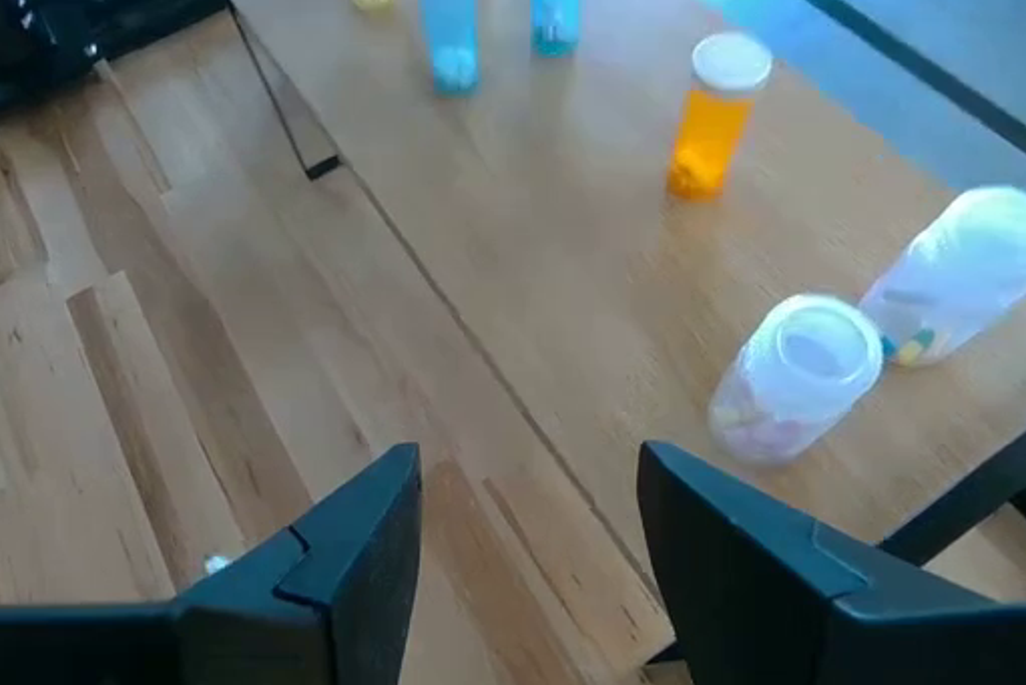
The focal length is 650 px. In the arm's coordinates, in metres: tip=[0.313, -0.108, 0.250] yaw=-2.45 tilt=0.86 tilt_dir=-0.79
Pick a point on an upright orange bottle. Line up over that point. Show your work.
Upright orange bottle: pixel (717, 115)
Going straight down, the gripper lands at: (549, 630)
Gap right in the image ≈ 0.067 m
Gap up in the image ≈ 0.148 m
Image right, in the arm's axes = (cos(yaw), sin(yaw)) = (cos(-2.45), sin(-2.45)) = (-0.770, -0.638)
Image up, in the arm's axes = (-sin(yaw), cos(yaw)) = (0.638, -0.770)
Move = gap right * image right + gap up * image up = 0.067 * (-0.770, -0.638) + 0.148 * (0.638, -0.770) = (0.043, -0.157) m
New position = tip + move = (0.313, -0.108) + (0.043, -0.157) = (0.356, -0.265) m
Distance to move = sqrt(0.043^2 + (-0.157)^2) = 0.163 m
Lined up before the move (within 0.02 m)? 0.163 >= 0.02, so no
